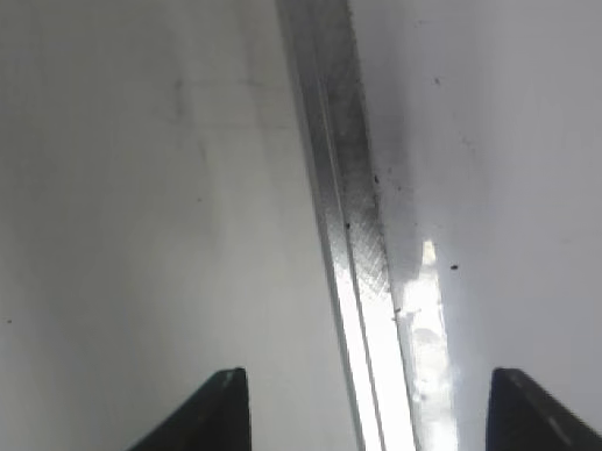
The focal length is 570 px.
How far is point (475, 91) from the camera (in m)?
0.164
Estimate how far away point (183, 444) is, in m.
0.087
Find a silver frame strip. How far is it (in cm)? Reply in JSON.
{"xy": [317, 26], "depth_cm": 15.8}
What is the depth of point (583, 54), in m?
0.163
